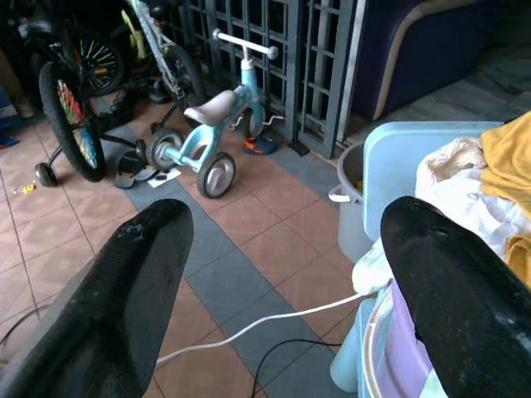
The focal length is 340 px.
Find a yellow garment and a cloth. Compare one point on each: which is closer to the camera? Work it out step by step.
Yellow garment: pixel (506, 177), depth ~ 33.9 cm
Cloth: pixel (460, 155), depth ~ 38.2 cm
Comparison: 33.9 < 38.2
Closer: yellow garment
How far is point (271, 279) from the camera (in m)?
0.985
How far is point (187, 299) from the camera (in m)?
0.947
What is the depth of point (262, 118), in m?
1.396
